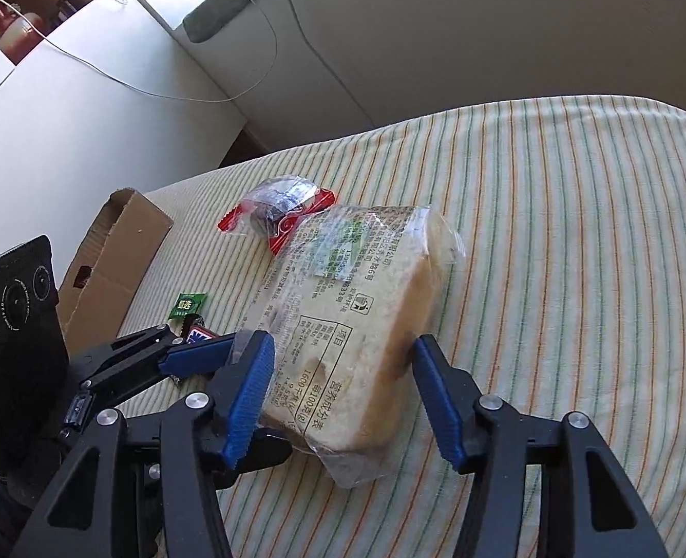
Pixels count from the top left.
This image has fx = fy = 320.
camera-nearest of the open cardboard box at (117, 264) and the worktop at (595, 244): the worktop
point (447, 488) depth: 10.2 cm
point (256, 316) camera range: 14.7 cm
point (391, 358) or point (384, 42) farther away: point (384, 42)
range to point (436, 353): 10.3 cm
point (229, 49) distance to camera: 49.3 cm
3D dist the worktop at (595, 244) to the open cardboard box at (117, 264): 39.5 cm
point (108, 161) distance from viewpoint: 43.2 cm
